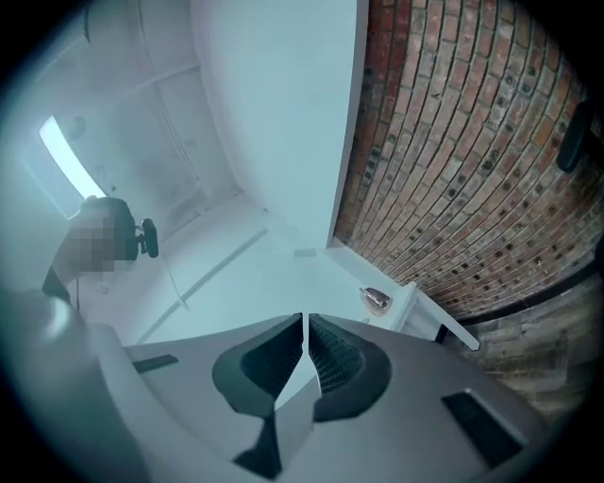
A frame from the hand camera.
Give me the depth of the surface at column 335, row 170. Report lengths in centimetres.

68.9

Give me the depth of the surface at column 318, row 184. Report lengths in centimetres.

84.5

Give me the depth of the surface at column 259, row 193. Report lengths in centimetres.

159.5

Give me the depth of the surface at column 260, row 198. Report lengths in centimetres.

167.1

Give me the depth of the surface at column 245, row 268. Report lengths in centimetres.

140.1

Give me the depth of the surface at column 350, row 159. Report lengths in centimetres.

72.6

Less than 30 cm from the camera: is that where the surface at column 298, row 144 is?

No

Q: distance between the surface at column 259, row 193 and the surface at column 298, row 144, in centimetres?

100.2

